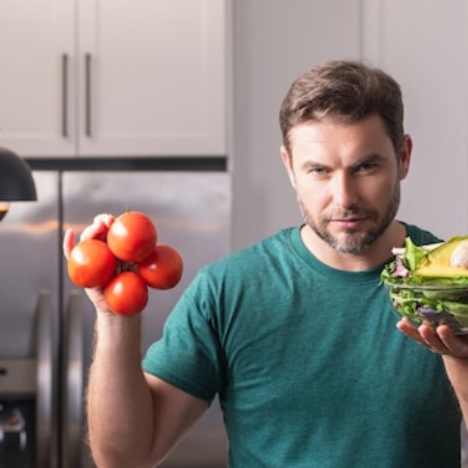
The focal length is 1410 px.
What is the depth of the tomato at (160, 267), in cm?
184.5
